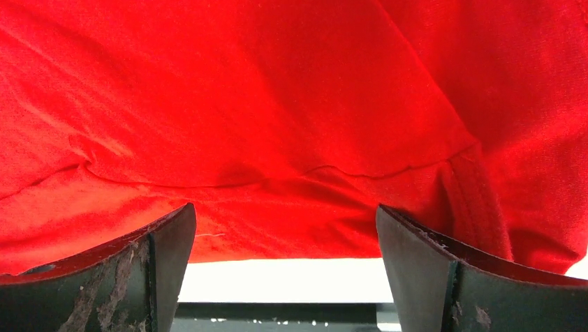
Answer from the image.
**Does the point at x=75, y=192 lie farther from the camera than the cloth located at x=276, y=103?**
Yep.

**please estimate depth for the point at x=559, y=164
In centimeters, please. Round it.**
Around 11 cm.

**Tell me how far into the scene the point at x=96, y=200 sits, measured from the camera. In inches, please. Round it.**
Around 7 in.

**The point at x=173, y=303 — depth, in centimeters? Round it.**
Around 12 cm.

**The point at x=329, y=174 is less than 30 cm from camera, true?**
Yep.

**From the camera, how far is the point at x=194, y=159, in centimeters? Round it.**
Around 15 cm.

